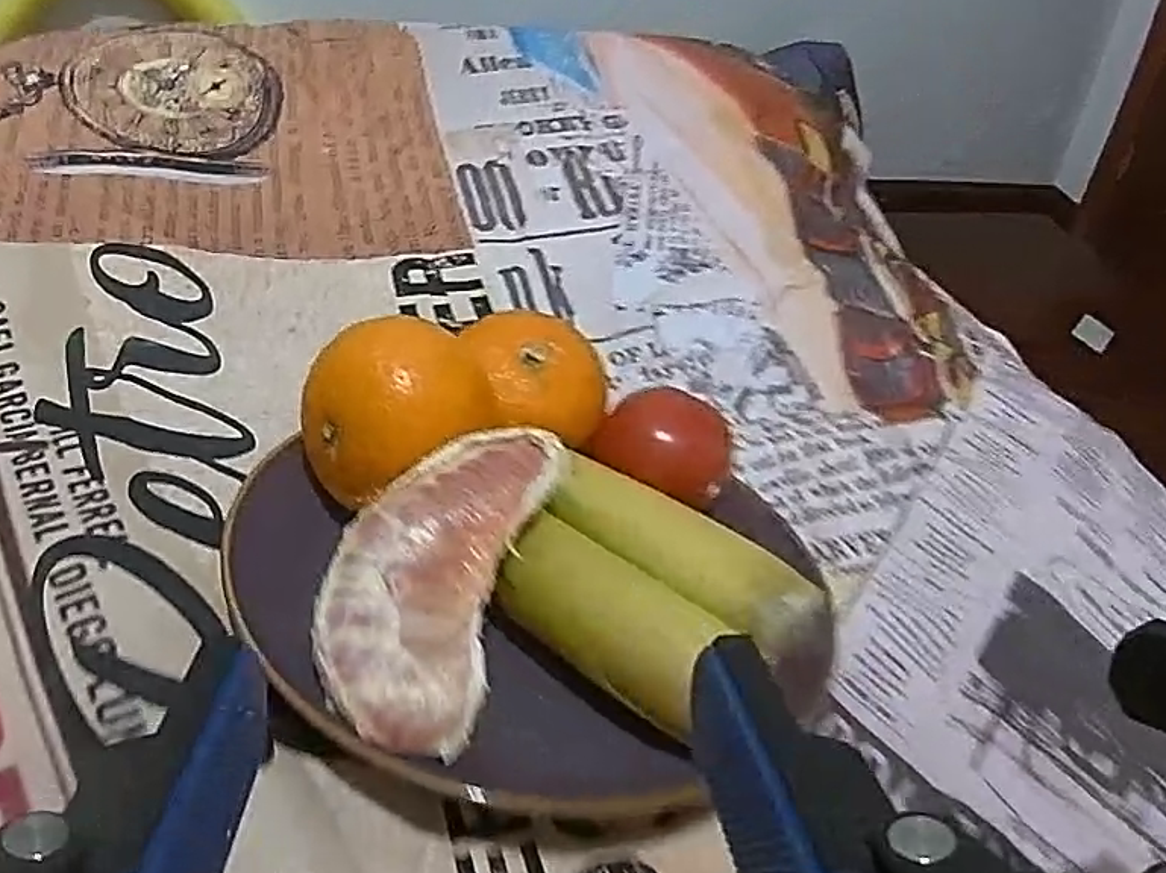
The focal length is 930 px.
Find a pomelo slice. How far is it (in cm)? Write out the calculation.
Location: (408, 579)
Edges: (339, 548), (488, 599)
Size in the image = sqrt((488 - 339)^2 + (599 - 548)^2) = 157 px
True size ≈ 4.1 cm
Depth = focal length * true size / size in the image = 930 * 4.1 / 157 = 24.3 cm
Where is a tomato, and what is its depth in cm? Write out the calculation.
Location: (661, 435)
Edges: (611, 411), (728, 469)
Size in the image = sqrt((728 - 611)^2 + (469 - 411)^2) = 131 px
True size ≈ 4.6 cm
Depth = focal length * true size / size in the image = 930 * 4.6 / 131 = 32.7 cm
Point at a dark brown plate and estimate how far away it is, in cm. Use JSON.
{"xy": [552, 743], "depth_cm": 24.0}
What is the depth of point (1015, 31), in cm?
159.2
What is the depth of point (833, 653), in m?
0.270
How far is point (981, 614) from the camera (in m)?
0.311
